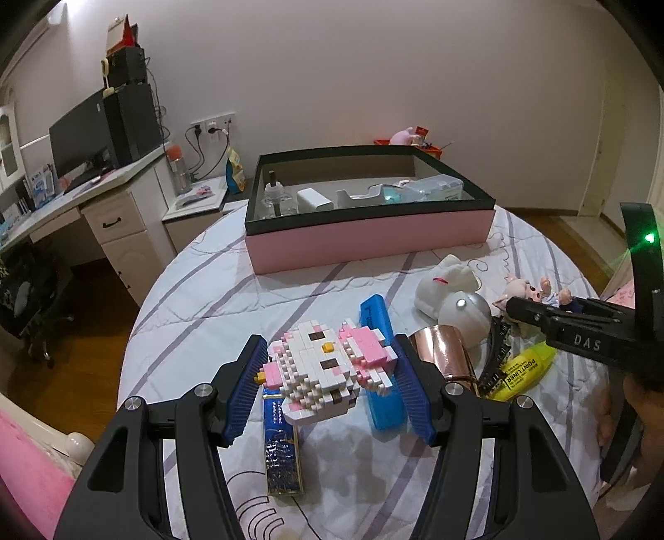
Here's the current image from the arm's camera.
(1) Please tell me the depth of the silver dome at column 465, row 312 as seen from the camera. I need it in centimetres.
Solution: 15.3 cm
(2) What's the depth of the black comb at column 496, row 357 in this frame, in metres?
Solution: 0.145 m
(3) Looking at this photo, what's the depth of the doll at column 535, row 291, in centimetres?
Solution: 17.0 cm
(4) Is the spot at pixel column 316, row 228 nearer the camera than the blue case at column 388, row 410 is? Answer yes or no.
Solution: no
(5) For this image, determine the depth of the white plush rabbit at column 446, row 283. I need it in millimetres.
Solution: 174 mm
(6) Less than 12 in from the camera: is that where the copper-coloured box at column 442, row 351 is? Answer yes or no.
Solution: yes
